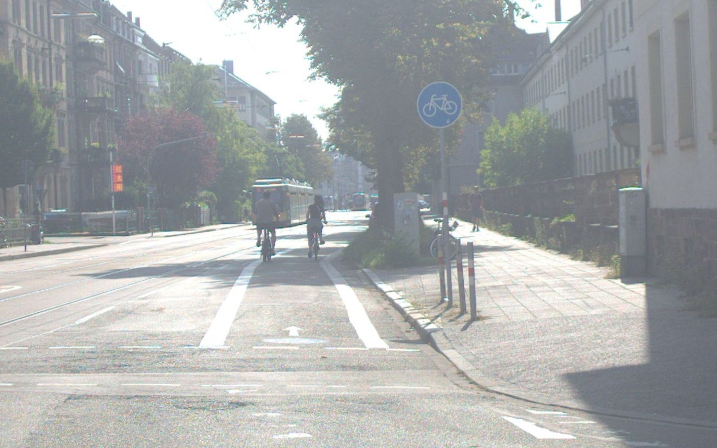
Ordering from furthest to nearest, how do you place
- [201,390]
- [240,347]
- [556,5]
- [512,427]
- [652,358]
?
1. [556,5]
2. [240,347]
3. [652,358]
4. [201,390]
5. [512,427]

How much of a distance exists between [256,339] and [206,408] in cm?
654

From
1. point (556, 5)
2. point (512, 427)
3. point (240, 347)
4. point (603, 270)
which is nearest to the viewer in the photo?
point (512, 427)

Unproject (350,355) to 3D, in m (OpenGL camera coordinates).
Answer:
(-0.07, -1.28, -18.48)

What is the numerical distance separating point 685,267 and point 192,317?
6.30m

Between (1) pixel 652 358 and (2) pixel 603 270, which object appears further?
(2) pixel 603 270

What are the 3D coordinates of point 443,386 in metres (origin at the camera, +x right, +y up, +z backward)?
(0.70, -1.33, -15.53)

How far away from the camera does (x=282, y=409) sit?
13.7m

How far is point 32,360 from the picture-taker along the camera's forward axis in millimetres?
17697

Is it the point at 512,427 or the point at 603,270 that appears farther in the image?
the point at 603,270

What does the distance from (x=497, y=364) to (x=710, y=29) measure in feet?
23.4

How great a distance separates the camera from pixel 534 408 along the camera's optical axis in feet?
45.2

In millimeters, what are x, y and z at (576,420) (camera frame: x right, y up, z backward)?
(1503, -1341, -12977)

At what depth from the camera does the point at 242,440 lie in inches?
467

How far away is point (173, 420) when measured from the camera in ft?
42.3

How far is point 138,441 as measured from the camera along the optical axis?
1178 cm

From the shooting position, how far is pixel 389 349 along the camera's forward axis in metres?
19.3

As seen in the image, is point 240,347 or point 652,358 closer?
point 652,358

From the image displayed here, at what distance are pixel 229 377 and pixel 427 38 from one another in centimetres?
2861

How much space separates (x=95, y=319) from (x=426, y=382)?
32.0 ft

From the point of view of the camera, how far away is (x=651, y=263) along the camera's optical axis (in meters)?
27.7

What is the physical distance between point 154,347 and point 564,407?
21.4ft

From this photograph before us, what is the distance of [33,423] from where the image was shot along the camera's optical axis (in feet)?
41.9
